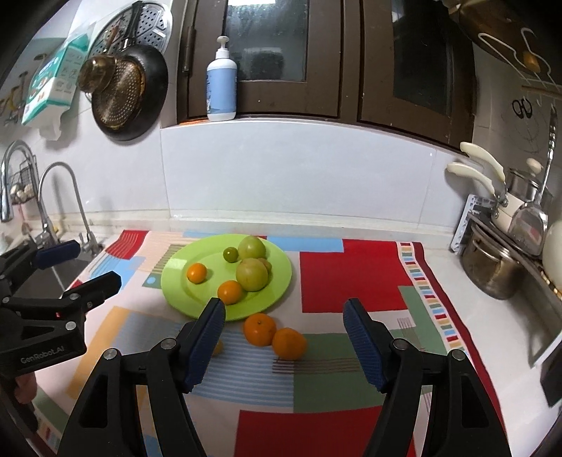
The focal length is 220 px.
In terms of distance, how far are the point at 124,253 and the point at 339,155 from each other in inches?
19.61

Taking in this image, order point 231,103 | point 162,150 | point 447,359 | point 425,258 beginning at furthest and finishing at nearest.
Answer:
point 425,258 > point 162,150 > point 231,103 > point 447,359

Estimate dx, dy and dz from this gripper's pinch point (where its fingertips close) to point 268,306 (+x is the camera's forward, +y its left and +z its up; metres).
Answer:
(0.152, 0.022, -0.050)

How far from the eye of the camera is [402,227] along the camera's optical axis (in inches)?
17.50

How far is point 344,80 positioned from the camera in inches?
13.82

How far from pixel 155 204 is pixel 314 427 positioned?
517mm

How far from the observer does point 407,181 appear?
397mm

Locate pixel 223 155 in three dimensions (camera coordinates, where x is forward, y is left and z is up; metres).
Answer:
(0.385, 0.117, 0.167)

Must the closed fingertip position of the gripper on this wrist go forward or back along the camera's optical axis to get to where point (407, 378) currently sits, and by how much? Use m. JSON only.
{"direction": "back", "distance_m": 0.077}

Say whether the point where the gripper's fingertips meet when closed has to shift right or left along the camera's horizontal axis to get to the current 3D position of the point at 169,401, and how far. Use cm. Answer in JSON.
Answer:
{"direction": "left", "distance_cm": 3.5}

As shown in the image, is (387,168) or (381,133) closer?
(381,133)

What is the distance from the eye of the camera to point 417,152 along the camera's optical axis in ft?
1.188

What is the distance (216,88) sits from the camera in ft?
1.042

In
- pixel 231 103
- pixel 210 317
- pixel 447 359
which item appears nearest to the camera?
pixel 447 359

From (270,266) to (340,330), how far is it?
0.155m

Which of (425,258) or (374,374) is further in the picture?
(425,258)

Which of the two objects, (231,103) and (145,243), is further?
(145,243)

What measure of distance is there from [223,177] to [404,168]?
1.226 feet

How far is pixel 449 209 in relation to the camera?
1.385 ft

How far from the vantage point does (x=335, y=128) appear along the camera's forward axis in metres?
0.352

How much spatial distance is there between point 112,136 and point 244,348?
1.641ft

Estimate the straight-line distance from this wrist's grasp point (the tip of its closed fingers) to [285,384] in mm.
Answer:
142

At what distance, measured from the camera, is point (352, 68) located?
1.095ft

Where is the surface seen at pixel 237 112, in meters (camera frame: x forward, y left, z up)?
(0.396, 0.100, 0.276)

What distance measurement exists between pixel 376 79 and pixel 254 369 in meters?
0.566

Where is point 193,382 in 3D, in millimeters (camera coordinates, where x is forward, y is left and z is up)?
(61, 33, -51)

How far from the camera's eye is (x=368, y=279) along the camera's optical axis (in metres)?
0.360
